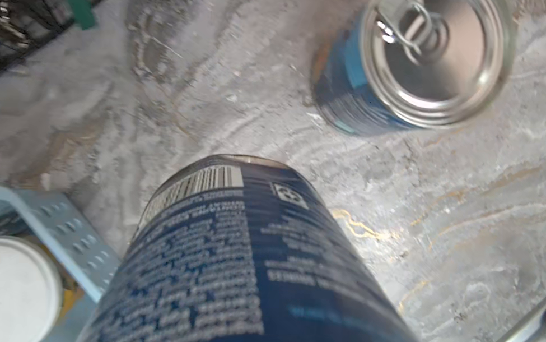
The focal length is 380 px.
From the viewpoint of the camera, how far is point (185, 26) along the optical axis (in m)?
0.289

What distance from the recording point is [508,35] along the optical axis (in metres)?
0.208

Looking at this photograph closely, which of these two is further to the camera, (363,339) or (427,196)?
(427,196)

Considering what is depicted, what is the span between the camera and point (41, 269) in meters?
0.207

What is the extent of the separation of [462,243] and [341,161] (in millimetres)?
122

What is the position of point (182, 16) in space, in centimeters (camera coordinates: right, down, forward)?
(-7.1, -11.3, 28.8)

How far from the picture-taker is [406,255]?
1.052 feet

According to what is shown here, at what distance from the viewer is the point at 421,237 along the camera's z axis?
0.322 m

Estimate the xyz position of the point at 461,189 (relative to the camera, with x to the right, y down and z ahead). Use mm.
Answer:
(156, 14, 325)

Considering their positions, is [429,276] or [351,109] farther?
[429,276]

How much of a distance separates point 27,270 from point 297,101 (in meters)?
0.213

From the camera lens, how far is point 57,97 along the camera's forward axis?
0.916 feet

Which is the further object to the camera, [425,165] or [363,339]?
[425,165]

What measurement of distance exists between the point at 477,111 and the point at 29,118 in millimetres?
304

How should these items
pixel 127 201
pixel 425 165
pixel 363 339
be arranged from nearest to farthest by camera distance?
pixel 363 339
pixel 127 201
pixel 425 165

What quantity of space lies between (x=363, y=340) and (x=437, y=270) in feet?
0.982

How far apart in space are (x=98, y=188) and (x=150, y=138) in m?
0.054

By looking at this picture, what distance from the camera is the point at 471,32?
8.11 inches

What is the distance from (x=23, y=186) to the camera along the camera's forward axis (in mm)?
279

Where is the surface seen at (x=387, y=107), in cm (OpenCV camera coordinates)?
(6.0, -3.2, 20.3)

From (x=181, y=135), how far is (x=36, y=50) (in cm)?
12.6

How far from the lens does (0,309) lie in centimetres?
20.7

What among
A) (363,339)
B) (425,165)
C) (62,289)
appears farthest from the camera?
(425,165)
